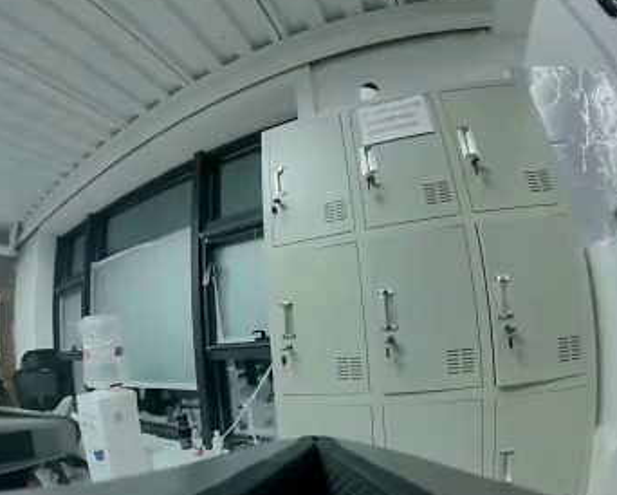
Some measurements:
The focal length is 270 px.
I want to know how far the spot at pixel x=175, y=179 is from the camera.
Maybe 233 cm.
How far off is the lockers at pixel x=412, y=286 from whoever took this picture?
About 68 cm.
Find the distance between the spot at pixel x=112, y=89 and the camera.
The camera is 172 cm from the spot at pixel x=112, y=89.
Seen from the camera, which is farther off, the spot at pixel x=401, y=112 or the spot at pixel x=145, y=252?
The spot at pixel x=145, y=252 is further away.
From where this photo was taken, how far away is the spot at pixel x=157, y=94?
Depth: 189 cm.
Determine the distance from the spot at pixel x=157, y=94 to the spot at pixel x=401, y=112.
About 194 cm, straight-line.
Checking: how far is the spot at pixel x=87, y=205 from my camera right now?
It's 261 cm away.
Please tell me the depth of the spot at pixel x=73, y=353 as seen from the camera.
About 238 cm.
